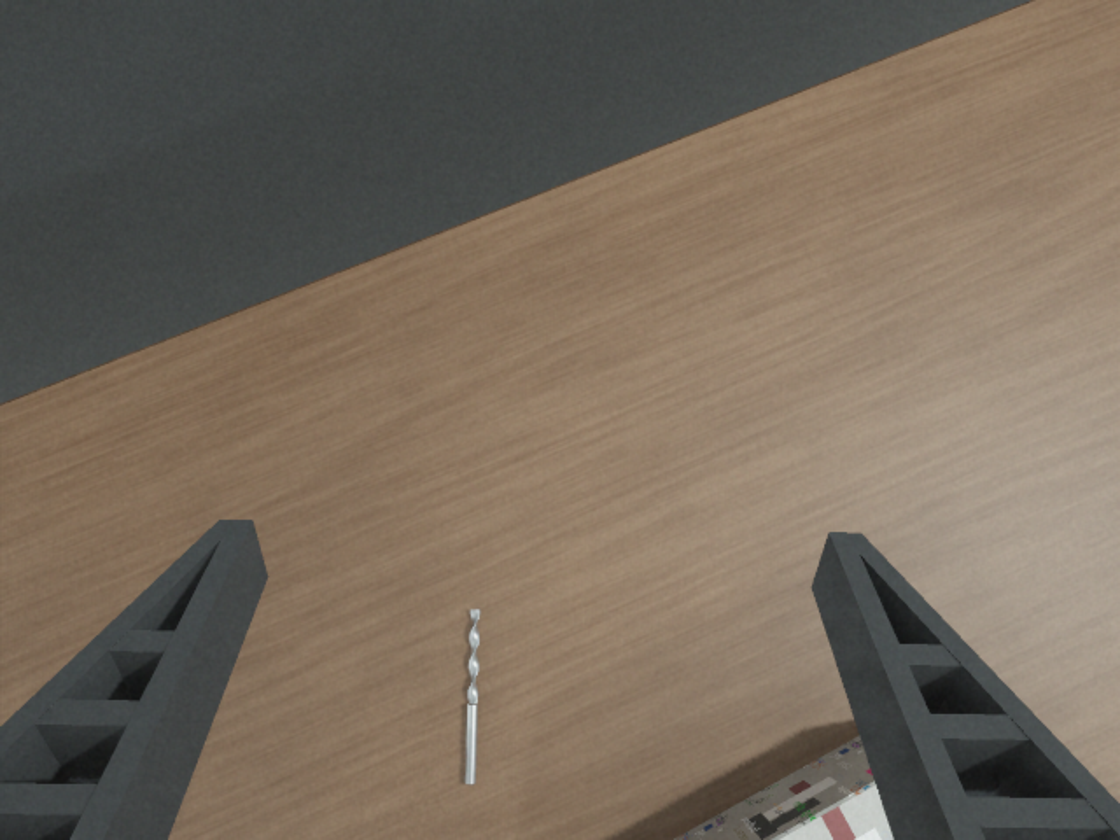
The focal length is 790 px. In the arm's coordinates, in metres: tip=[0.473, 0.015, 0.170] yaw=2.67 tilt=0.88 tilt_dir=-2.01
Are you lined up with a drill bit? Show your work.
Drill bit: pixel (473, 704)
Spot straight below the gripper: (562, 595)
Gap right in the image ≈ -0.031 m
Gap up in the image ≈ -0.037 m
Image right, in the arm's axes = (cos(yaw), sin(yaw)) = (cos(2.67), sin(2.67)) = (-0.891, 0.454)
Image up, in the arm's axes = (-sin(yaw), cos(yaw)) = (-0.454, -0.891)
Move = gap right × image right + gap up × image up = -0.031 × (-0.891, 0.454) + (-0.037) × (-0.454, -0.891) = (0.044, 0.019) m
New position = tip + move = (0.473, 0.015) + (0.044, 0.019) = (0.517, 0.034) m
Length of the move = √(0.044² + 0.019²) = 0.048 m
Lined up (within 0.02 m)? 0.048 ≥ 0.02, so no
